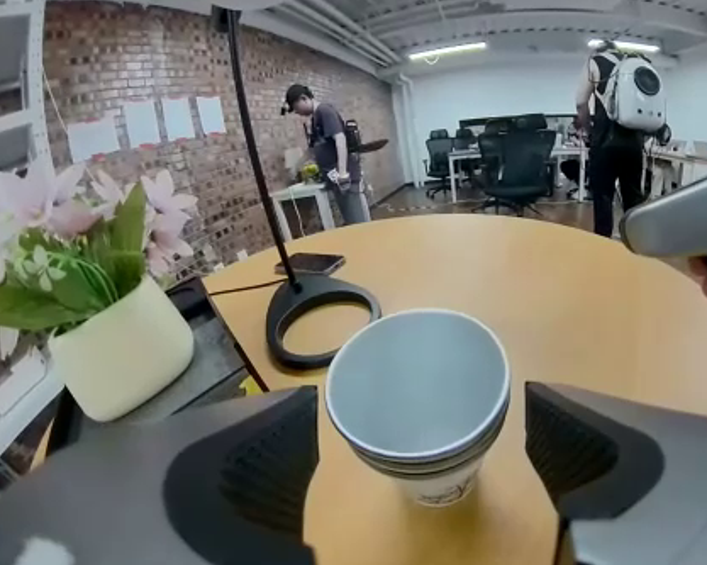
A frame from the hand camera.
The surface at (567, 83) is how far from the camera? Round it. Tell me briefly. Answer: Roughly 9 feet.
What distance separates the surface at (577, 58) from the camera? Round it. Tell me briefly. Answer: Maybe 7 feet.
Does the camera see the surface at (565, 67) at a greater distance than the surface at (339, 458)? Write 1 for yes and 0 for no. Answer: 1
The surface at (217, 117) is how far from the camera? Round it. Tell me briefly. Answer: 6 feet, roughly.
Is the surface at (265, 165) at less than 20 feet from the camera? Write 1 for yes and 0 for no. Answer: 1
